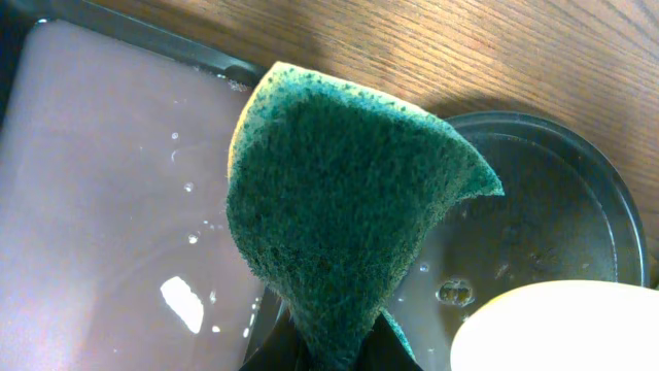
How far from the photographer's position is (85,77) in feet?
0.649

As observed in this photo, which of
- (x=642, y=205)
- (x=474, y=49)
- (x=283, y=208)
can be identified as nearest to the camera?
(x=283, y=208)

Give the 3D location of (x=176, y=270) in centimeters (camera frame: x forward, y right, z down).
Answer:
(22.5, -10.5, 5.7)

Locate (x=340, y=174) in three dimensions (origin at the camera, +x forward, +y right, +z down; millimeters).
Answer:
(63, 2, -2)

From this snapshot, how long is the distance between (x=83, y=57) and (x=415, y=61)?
8.65 inches

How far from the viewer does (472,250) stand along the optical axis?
28.2 centimetres

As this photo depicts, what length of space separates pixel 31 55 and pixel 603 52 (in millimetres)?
435

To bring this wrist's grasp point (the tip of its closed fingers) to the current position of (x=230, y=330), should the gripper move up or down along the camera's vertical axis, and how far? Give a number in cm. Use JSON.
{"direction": "down", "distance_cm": 7.0}

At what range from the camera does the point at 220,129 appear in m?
0.221

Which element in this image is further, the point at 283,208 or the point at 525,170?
the point at 525,170

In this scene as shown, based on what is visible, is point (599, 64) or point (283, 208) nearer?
point (283, 208)

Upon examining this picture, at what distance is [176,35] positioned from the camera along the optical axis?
19.4 cm

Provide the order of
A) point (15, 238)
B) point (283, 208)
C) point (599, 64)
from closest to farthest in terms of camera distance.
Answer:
point (283, 208) < point (15, 238) < point (599, 64)

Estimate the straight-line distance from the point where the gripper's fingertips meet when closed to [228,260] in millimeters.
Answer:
155

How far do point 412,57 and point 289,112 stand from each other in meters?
0.219

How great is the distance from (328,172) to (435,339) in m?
0.272

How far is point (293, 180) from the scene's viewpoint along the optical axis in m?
0.064

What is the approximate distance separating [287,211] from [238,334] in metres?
0.212

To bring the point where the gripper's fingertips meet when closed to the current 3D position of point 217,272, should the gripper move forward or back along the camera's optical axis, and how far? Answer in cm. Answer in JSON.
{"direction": "forward", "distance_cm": 13.6}

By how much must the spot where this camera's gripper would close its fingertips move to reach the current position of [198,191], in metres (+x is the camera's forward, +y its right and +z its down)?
(0.127, -0.088, -0.030)

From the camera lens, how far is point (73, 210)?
20.4 centimetres

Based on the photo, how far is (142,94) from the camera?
0.678 ft

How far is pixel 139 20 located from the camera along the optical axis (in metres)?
0.188

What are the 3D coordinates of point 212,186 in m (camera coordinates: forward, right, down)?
(0.224, -0.080, 0.000)

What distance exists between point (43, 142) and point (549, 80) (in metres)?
0.378

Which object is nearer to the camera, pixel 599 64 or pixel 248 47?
pixel 248 47

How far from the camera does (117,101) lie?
0.668ft
